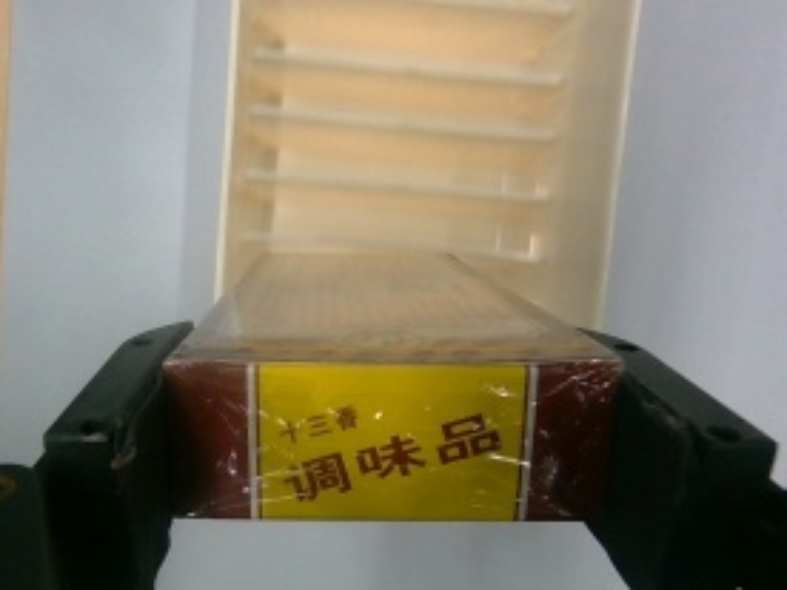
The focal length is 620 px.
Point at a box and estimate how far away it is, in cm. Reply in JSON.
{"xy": [386, 394], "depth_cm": 7.9}
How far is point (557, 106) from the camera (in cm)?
24.3
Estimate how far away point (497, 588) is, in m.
0.330
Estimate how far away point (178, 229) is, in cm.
30.6
